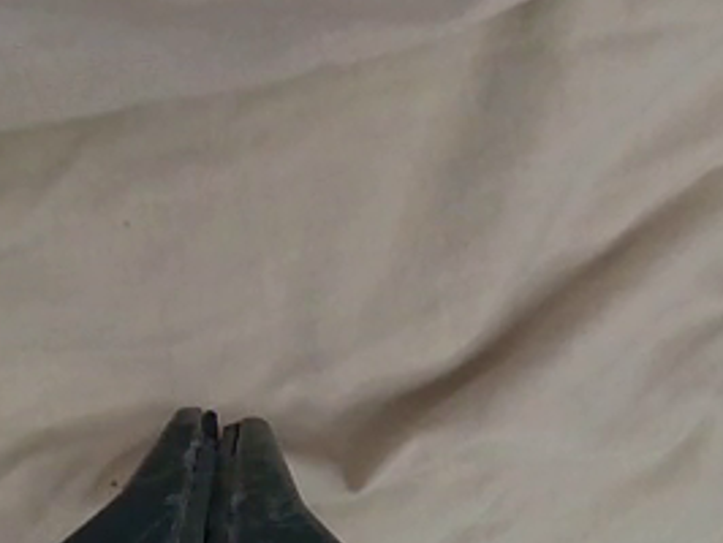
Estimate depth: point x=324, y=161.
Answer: 20.6 centimeters
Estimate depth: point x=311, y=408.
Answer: 23.1 centimeters
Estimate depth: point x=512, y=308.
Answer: 24.3 centimeters
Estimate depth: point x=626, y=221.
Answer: 24.7 centimeters
